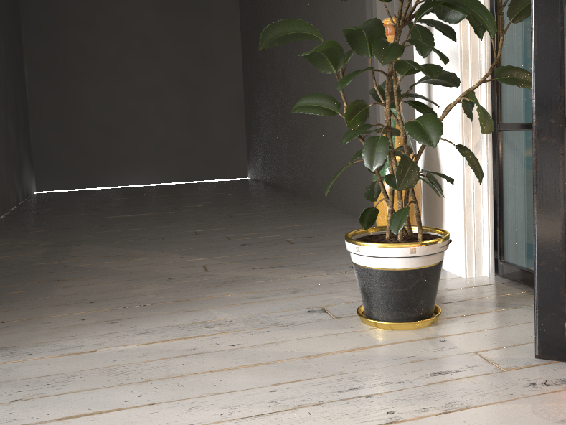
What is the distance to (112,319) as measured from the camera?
2383 mm

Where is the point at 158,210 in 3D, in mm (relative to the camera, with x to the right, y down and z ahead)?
(-1056, -18, 5481)

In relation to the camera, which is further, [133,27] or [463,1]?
[133,27]

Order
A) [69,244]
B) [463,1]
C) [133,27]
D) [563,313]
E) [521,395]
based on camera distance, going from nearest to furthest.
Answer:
[521,395], [563,313], [463,1], [69,244], [133,27]

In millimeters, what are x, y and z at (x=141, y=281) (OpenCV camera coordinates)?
(-641, 313, 2946)

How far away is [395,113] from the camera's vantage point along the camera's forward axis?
2722mm

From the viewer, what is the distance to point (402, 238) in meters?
2.12

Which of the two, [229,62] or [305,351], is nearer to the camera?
[305,351]

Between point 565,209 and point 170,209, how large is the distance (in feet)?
14.1

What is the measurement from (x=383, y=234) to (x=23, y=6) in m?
6.84

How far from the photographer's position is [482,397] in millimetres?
1552

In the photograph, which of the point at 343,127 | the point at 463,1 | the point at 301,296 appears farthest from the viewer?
the point at 343,127

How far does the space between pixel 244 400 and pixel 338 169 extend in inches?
135

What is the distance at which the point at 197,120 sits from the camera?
830 cm

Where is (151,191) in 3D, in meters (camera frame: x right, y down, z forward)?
(-1.49, -0.24, 7.28)

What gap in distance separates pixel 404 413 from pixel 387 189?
1355mm

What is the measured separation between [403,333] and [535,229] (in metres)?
0.58

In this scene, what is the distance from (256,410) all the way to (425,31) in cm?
138

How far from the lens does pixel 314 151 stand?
5.50 m

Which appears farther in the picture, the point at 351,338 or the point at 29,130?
the point at 29,130

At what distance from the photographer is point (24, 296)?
2.79 meters

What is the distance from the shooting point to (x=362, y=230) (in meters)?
2.30

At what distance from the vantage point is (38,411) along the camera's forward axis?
5.37ft
